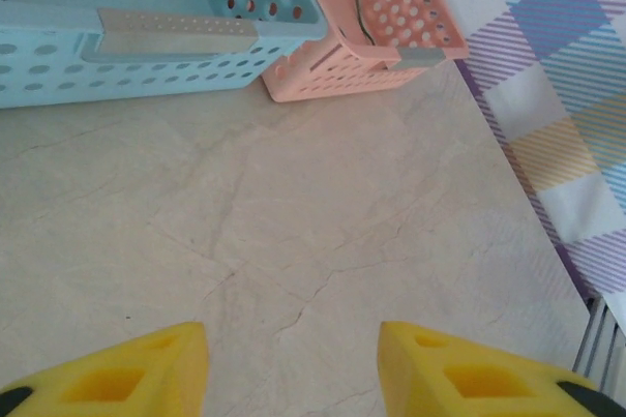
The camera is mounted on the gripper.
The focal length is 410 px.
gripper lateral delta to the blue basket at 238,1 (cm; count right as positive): -3.6
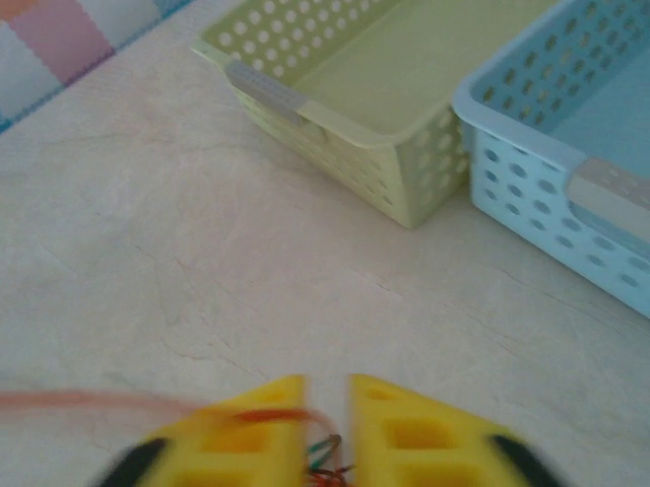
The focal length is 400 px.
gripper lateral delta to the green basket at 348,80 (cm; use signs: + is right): +2.1
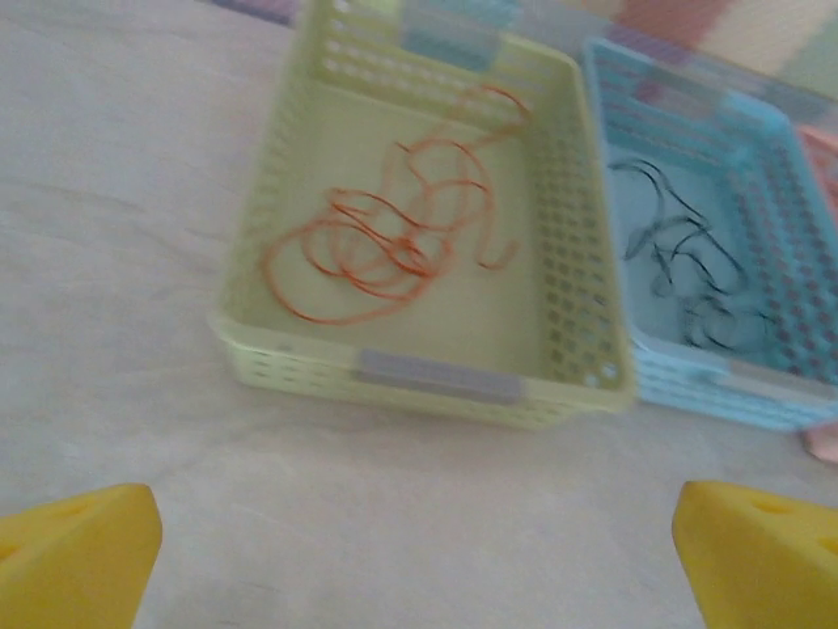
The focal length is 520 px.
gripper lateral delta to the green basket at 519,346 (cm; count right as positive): +7.3
